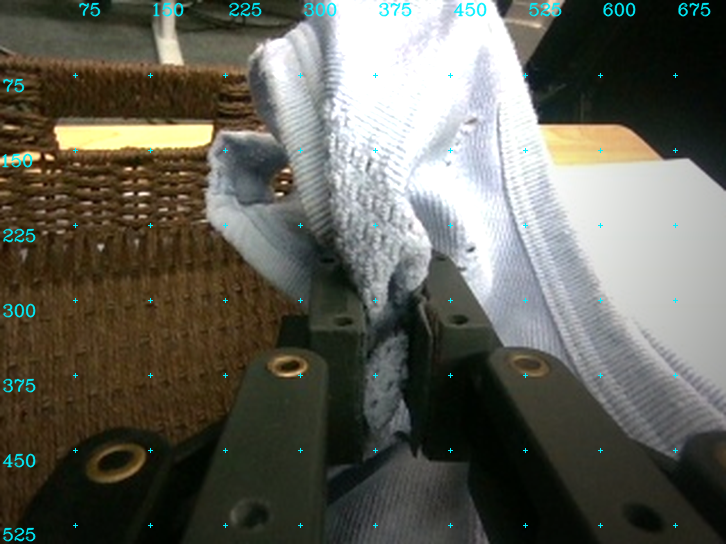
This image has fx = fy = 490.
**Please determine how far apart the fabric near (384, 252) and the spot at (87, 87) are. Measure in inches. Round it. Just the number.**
8

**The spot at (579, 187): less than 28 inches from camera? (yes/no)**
Yes.

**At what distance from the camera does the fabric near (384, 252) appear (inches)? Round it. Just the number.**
4

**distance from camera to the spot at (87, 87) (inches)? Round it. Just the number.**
9

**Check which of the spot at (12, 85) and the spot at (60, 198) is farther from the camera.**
spot at (60, 198)

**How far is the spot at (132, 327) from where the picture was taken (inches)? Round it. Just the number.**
11

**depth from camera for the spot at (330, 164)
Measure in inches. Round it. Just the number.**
4

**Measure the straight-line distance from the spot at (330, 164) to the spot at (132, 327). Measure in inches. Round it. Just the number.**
9

